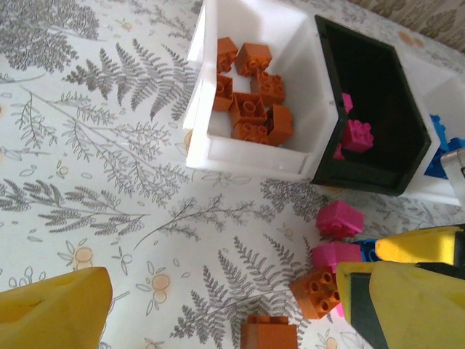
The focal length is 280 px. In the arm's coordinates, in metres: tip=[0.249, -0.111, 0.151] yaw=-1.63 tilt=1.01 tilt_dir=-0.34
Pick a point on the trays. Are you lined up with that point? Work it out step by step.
Trays: pixel (247, 158)
Spot straight below the gripper: (165, 306)
Gap right in the image ~ 0.050 m
Gap up in the image ~ 0.112 m
Image right, in the arm's axes = (cos(yaw), sin(yaw)) = (cos(-1.63), sin(-1.63)) = (-0.059, -0.998)
Image up, in the arm's axes = (-sin(yaw), cos(yaw)) = (0.998, -0.059)
Move = gap right * image right + gap up * image up = 0.050 * (-0.059, -0.998) + 0.112 * (0.998, -0.059) = (0.109, -0.057) m
Goal = tip + move = (0.249, -0.111) + (0.109, -0.057) = (0.358, -0.168) m
Length of the move = sqrt(0.109**2 + (-0.057)**2) = 0.123 m
Lined up (within 0.02 m)? 0.123 >= 0.02, so no
